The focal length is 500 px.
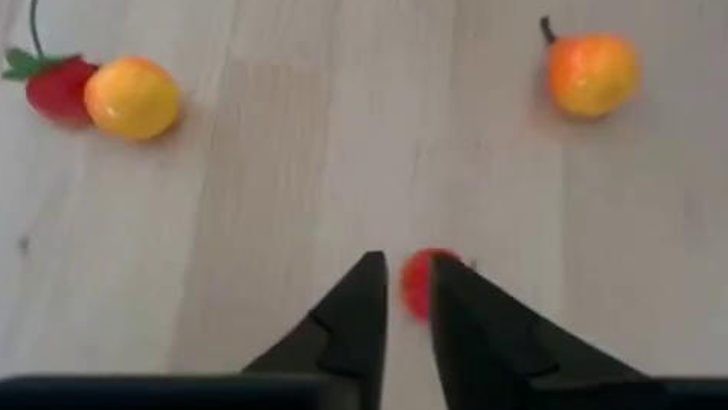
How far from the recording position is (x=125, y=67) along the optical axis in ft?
0.577

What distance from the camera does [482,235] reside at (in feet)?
0.621

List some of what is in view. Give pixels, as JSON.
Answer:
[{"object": "small red strawberry", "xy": [422, 282]}]

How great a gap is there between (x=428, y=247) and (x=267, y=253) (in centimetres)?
6.1

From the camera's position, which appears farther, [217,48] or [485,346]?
[217,48]

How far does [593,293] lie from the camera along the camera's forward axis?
18.4 cm

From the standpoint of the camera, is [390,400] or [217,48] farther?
[217,48]

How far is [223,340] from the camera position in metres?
0.181

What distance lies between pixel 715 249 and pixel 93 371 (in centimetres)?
23.6

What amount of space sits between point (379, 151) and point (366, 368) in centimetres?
14.1

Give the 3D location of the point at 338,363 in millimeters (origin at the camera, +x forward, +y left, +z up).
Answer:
(62, 3, -20)

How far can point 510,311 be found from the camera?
0.251ft

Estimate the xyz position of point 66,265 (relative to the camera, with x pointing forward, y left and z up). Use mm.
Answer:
(187, 113, -23)

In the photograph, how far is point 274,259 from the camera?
18.8 centimetres

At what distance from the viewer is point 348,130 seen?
0.199 meters

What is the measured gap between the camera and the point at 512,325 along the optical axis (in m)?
0.072

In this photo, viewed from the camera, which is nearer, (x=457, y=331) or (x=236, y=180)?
(x=457, y=331)

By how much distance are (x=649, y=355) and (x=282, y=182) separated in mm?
150
